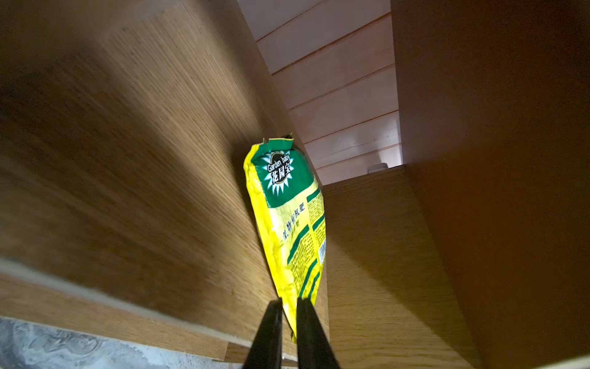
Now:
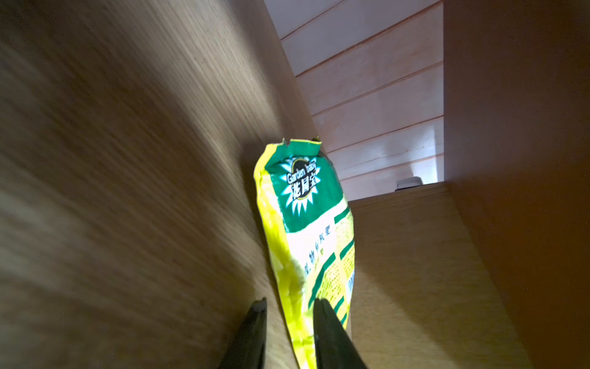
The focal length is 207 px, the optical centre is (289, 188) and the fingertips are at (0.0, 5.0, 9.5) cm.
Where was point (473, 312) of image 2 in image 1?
[419, 266]
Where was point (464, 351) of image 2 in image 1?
[411, 295]
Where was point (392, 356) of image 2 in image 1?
[359, 306]
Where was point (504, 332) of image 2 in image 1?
[440, 278]
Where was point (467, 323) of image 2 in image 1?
[414, 275]
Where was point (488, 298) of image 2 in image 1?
[431, 255]
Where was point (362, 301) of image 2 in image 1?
[336, 268]
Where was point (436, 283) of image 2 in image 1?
[394, 247]
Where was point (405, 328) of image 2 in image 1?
[369, 284]
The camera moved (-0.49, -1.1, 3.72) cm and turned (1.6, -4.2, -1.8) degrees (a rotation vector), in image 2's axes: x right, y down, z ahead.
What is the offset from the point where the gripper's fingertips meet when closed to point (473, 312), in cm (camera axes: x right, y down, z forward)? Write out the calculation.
Same point in image 1: (419, 266)
Lens distortion: small
Corrected for the turn = (419, 266) rotated by (-1.6, 4.2, 1.8) degrees = (440, 281)
Shift in x = 440 - 473 = -33 px
Pixels from centre = 440 - 289 = 151 px
Depth = (focal length * move right - pixels from centre * move ahead) / shift = (207 * (-0.49) - 151 * 3.72) / (-33) = (-101.43 - 561.72) / (-33) = -663.15 / (-33) = 20.1 cm
Right of the camera ~ 18.0 cm
Down from the camera ~ 11.3 cm
From the fingertips = (right, down, depth) - fingertips = (18.0, 11.3, 20.1) - (0.0, 5.0, 9.5) = (18.0, 6.3, 10.6) cm
Between the fingers? no
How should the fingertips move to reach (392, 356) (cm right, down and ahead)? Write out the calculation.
Same point in image 1: (359, 306)
Lens distortion: small
Corrected for the turn = (359, 306) rotated by (-1.6, 4.2, 1.8) degrees = (374, 320)
Shift in y = 320 - 356 = -36 px
Pixels from centre = 320 - 188 = 132 px
Depth = (focal length * move down - pixels from centre * move ahead) / shift = (207 * (-1.1) - 132 * 3.72) / (-36) = (-227.7 - 491.04) / (-36) = -718.74 / (-36) = 20.0 cm
Right of the camera ~ 10.0 cm
Down from the camera ~ 15.2 cm
From the fingertips = (right, down, depth) - fingertips = (10.0, 15.2, 20.0) - (0.0, 5.0, 9.5) = (10.0, 10.2, 10.5) cm
Between the fingers? no
